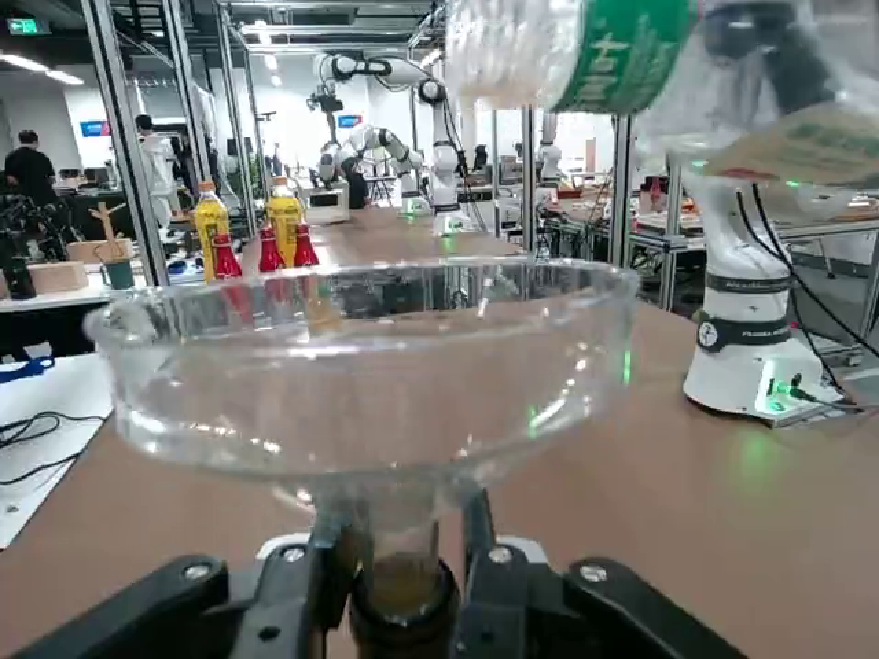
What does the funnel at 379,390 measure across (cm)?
approx. 9 cm
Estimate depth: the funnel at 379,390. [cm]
approx. 9 cm
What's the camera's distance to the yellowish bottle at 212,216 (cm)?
approx. 103 cm
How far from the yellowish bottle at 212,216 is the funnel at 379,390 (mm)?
approx. 1067 mm
